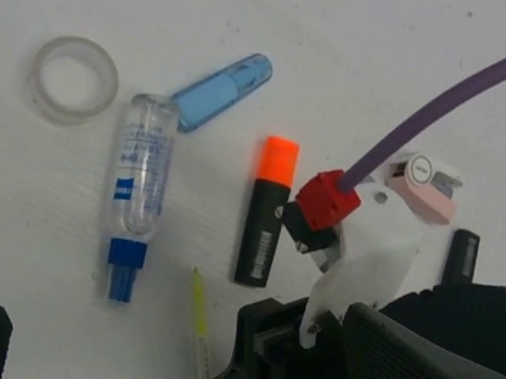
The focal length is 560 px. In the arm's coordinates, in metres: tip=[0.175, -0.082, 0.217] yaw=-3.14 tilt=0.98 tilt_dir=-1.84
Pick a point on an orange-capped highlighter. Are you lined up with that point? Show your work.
Orange-capped highlighter: at (271, 190)
Where the gripper would land, going straight down: (51, 321)
Error right in the picture ≈ 0.143 m
Error up in the picture ≈ 0.091 m
Picture right, in the arm's axes = (cos(yaw), sin(yaw)) = (cos(-3.14), sin(-3.14)) = (-1.000, -0.002)
Picture up, in the arm's axes = (-sin(yaw), cos(yaw)) = (0.002, -1.000)
Move = error right * picture right + error up * picture up = 0.143 * (-1.000, -0.002) + 0.091 * (0.002, -1.000) = (-0.143, -0.091) m
Goal = tip + move = (0.175, -0.082) + (-0.143, -0.091) = (0.032, -0.173) m
Length of the move = sqrt((-0.143)^2 + (-0.091)^2) = 0.169 m
Lined up (within 0.02 m)? 0.169 >= 0.02, so no
